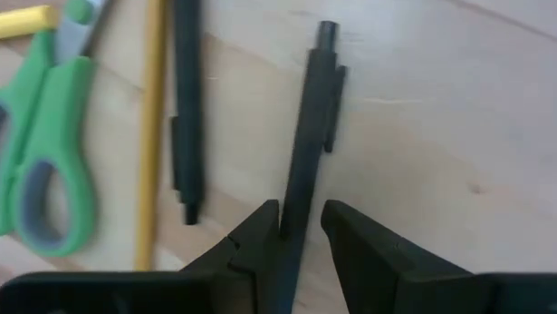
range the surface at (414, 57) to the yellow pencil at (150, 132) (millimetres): 99
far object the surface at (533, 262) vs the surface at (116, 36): surface at (116, 36)
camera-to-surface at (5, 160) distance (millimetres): 129
